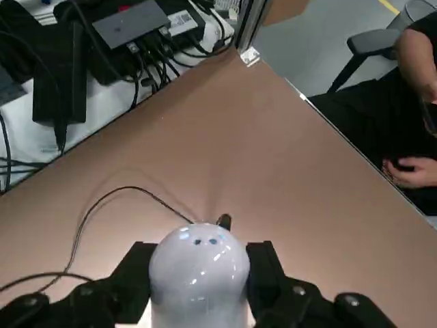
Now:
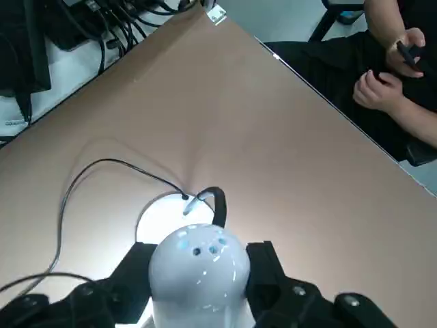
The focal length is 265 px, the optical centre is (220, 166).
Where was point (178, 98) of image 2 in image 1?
[202, 137]
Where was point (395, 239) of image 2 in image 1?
[425, 312]
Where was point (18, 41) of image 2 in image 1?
[63, 79]
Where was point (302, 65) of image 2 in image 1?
[334, 106]
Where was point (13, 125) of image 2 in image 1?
[48, 152]
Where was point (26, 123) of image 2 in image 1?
[59, 152]
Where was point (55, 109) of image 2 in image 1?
[86, 140]
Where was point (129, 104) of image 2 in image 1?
[154, 140]
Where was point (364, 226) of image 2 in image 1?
[387, 291]
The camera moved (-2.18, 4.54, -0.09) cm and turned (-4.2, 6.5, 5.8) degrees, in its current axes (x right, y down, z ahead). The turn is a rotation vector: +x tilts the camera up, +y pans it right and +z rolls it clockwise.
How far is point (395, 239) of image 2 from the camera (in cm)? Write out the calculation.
Same point in image 1: (425, 312)
Lens distortion: small
With the camera's turn undone = (425, 312) rotated by (4.2, -6.5, -5.8) degrees = (386, 260)
Disparity in y = 260 - 239 = 21 px
Pixels from centre = 260 - 166 = 94 px
Depth = (focal length * move down - pixels from centre * move ahead) / disparity = (265 * 4.54 - 94 * (-0.09)) / 21 = (1203.1 - (-8.46)) / 21 = 1211.56 / 21 = 57.7 cm
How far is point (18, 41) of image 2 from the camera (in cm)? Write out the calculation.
Same point in image 1: (63, 79)
Lens distortion: small
With the camera's turn undone = (63, 79) rotated by (4.2, -6.5, -5.8) degrees = (4, 69)
Disparity in y = 69 - 41 = 28 px
Pixels from centre = 69 - 166 = -97 px
Depth = (focal length * move down - pixels from centre * move ahead) / disparity = (265 * 4.54 - (-97) * (-0.09)) / 28 = (1203.1 - 8.73) / 28 = 1194.37 / 28 = 42.7 cm
